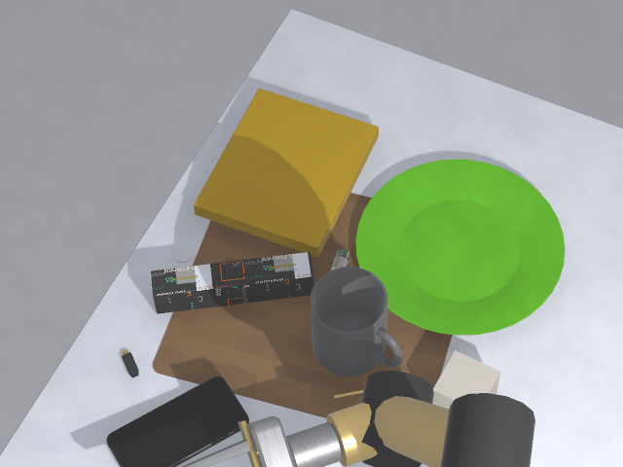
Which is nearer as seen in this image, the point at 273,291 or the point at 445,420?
the point at 445,420

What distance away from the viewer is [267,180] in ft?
6.518

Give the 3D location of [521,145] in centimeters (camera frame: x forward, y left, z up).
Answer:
(203.7, -27.9, 11.7)

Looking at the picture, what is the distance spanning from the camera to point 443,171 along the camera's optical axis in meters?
1.999

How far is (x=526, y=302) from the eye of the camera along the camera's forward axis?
6.201 ft

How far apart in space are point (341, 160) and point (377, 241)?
128 mm

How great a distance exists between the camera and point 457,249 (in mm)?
1946

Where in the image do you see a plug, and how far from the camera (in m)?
[129, 363], 1.867 m

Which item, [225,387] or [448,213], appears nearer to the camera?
[225,387]

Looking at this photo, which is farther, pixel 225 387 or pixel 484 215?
pixel 484 215

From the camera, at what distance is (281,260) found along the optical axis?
74.61 inches

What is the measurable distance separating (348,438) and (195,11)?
5.012 feet

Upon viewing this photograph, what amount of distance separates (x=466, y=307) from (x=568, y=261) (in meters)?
0.150

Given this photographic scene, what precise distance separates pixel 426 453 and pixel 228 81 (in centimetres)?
155.6

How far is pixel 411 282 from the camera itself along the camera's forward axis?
1920 millimetres

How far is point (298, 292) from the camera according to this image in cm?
190.9

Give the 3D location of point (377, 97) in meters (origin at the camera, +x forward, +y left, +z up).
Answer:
(2.087, -0.089, 0.185)

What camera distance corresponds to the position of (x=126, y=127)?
288.9 centimetres
